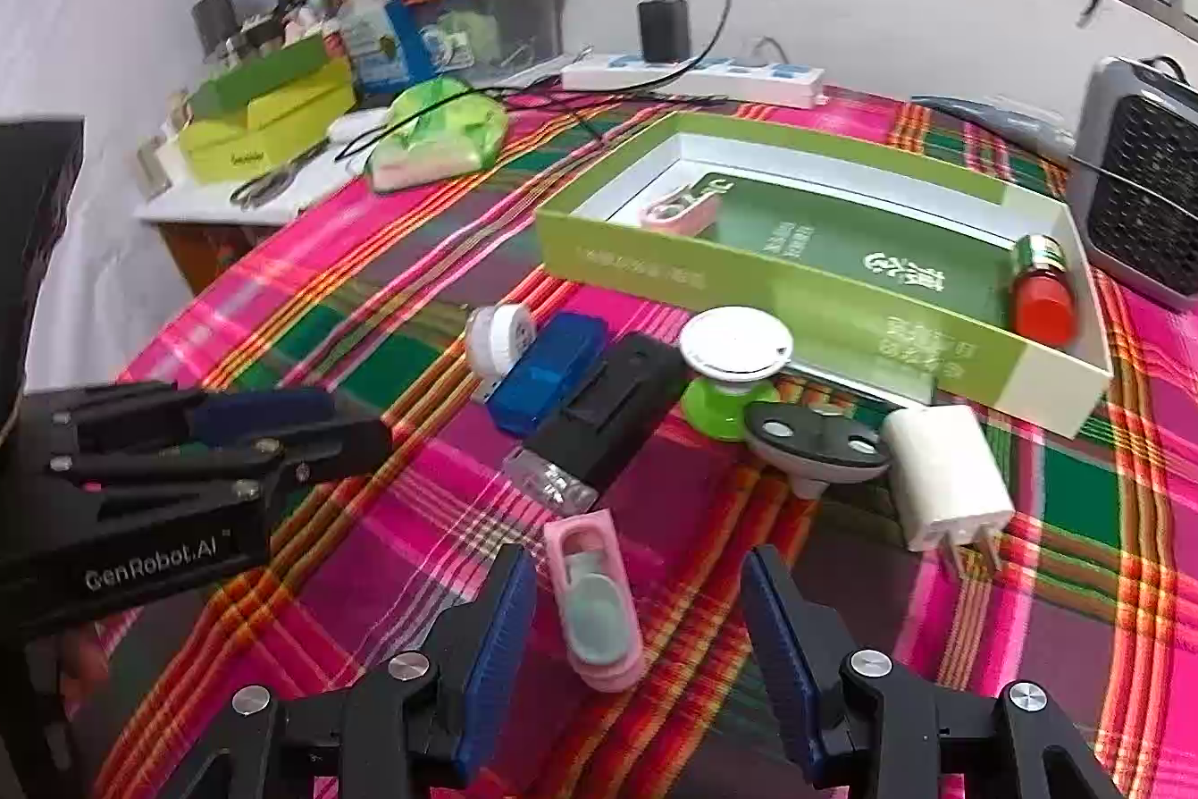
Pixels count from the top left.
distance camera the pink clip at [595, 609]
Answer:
About 12.4 cm.
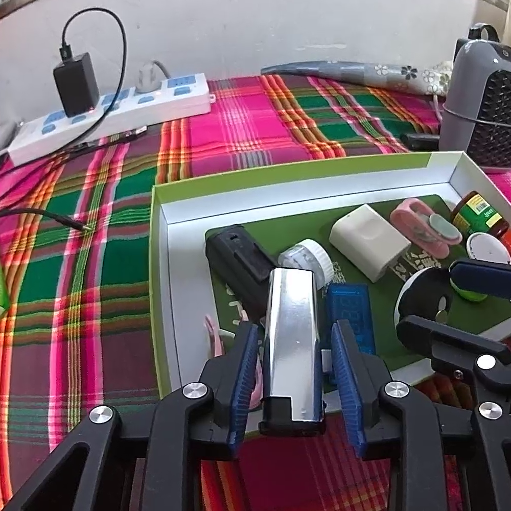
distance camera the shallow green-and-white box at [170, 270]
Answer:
About 17.9 cm.
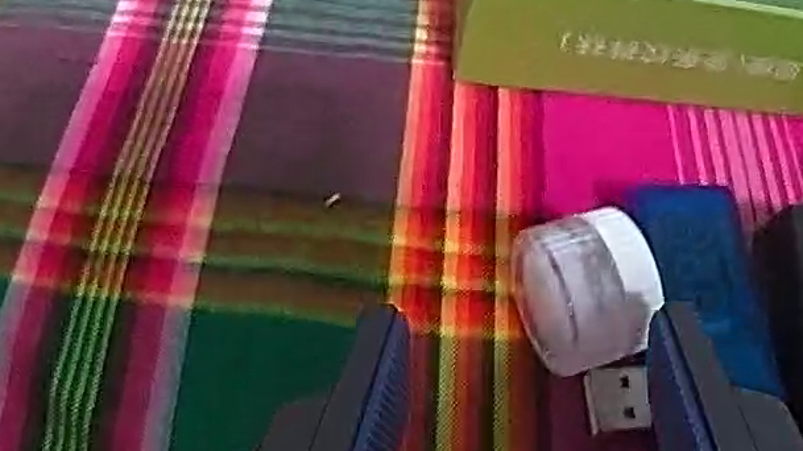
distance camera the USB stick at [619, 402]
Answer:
About 13.6 cm.
